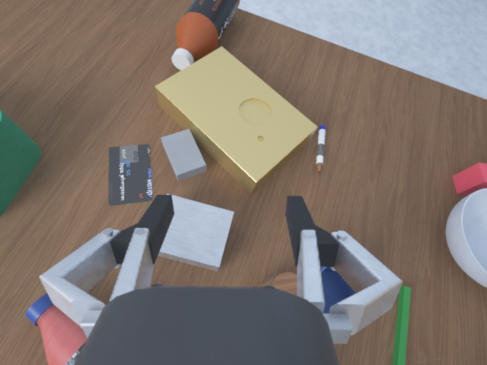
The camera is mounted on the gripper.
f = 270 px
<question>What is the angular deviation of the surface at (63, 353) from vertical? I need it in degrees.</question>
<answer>about 75 deg</answer>
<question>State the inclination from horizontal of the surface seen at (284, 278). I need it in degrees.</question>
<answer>about 1 deg</answer>
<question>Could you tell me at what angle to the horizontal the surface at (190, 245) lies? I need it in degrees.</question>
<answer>about 0 deg</answer>
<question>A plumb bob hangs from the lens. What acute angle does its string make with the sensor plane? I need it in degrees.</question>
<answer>about 65 deg</answer>
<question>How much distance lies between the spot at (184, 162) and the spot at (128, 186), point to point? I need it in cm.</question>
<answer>about 7.9 centimetres</answer>
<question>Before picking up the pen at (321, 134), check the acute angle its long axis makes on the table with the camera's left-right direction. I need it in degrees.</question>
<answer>about 79 deg</answer>
